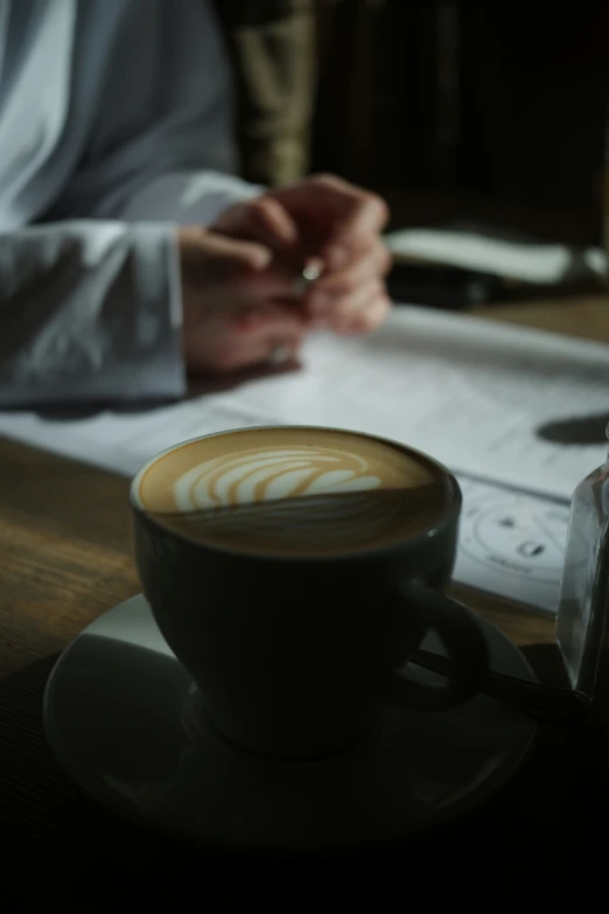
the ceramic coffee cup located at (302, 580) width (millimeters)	99
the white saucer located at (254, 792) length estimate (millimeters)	138
